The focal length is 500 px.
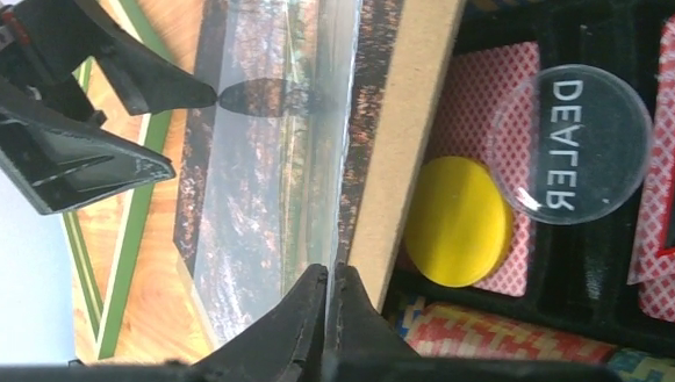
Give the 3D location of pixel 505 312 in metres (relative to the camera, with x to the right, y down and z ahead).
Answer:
(0.059, 0.043, 0.171)

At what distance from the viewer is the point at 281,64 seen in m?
0.260

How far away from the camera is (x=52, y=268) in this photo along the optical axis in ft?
3.028

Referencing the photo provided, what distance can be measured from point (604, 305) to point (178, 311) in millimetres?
420

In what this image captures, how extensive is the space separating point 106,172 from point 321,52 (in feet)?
0.542

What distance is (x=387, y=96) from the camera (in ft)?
0.567

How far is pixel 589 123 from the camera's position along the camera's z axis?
15.2 centimetres

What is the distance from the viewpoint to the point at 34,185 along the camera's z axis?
0.958ft

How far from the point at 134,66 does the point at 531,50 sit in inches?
11.48

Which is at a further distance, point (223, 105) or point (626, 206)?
point (223, 105)

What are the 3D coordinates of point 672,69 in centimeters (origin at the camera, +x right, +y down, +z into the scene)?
(9.4, -3.4, 13.9)

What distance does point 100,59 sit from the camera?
1.202 ft

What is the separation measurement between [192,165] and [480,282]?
1.003 feet

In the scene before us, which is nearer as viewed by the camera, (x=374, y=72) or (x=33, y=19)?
(x=374, y=72)

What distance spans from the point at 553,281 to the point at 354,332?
9.9 cm

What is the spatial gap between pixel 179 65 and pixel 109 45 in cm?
11.2

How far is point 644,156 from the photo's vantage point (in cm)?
14.2

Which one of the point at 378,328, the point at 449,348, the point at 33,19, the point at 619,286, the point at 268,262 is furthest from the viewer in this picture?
the point at 33,19

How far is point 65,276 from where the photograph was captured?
935mm

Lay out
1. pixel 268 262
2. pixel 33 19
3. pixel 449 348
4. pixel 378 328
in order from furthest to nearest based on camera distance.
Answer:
pixel 33 19 → pixel 268 262 → pixel 449 348 → pixel 378 328

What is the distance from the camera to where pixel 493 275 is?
180 millimetres

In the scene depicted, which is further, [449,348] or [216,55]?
[216,55]

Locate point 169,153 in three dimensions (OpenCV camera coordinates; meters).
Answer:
(-0.165, -0.036, 0.493)
